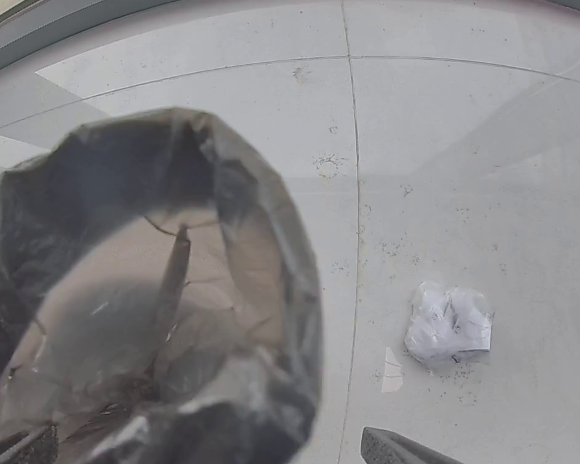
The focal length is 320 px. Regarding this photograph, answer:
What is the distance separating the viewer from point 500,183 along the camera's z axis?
40.4 cm

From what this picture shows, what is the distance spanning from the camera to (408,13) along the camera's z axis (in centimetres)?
41.8

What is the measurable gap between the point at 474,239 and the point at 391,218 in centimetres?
11.5

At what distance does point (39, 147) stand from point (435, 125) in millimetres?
631

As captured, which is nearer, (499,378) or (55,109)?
(499,378)

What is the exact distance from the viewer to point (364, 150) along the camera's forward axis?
1.371 feet

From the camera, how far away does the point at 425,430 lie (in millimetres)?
399

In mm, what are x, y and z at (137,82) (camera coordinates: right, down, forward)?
(-224, -240, 444)

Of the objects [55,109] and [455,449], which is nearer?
[455,449]

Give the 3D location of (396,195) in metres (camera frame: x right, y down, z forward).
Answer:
(0.136, -0.047, 0.413)

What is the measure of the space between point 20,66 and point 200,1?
388 millimetres

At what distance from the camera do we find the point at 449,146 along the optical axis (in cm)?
41.0

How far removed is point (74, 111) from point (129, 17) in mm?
186

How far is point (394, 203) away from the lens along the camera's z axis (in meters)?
0.413

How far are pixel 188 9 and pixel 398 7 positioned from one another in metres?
0.308

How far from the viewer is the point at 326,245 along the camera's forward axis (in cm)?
41.7

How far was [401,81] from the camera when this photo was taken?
0.417 metres

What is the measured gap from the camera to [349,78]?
1.382ft

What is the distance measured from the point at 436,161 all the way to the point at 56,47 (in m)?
0.657

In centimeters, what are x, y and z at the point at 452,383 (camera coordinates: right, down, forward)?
(23.2, 19.5, 40.0)
